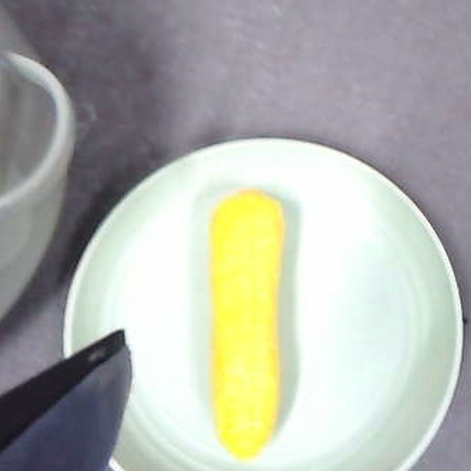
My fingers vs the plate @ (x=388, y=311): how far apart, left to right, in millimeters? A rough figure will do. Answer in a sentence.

That's 45mm to the right.

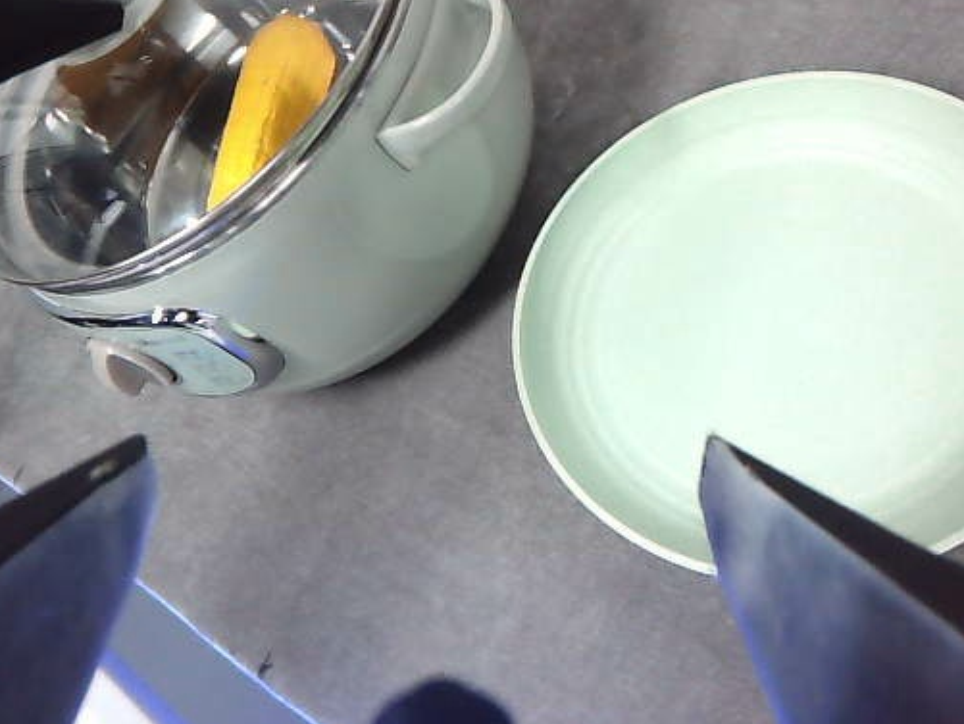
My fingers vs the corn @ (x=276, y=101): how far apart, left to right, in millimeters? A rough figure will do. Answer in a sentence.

That's 71mm to the left.

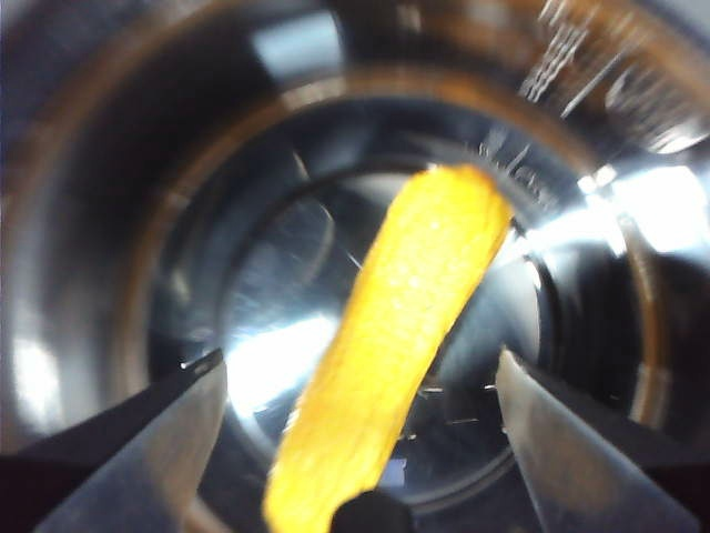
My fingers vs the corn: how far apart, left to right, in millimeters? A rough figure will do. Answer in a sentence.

That's 7mm to the right.

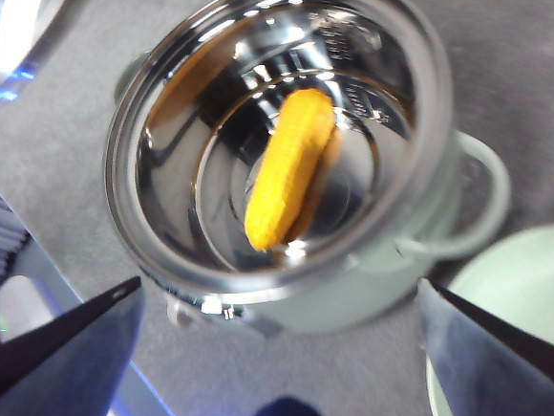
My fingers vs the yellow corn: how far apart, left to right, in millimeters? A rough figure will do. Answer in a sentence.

That's 6mm to the right.

